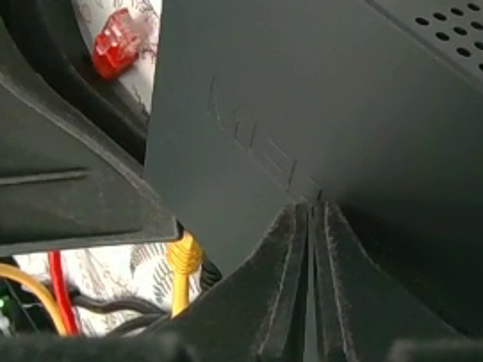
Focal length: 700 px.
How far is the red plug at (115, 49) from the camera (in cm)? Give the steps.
Physical span ≈ 2.3 cm
Edge pixels: (100, 73), (133, 22)
Span in the image = √((133 - 100)² + (73 - 22)²) = 61 px
Depth = focal length × physical span / span in the image = 700 × 2.3 / 61 = 26.4 cm
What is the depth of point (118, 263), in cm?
32.5
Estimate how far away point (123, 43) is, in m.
0.250
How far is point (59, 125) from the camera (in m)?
0.220
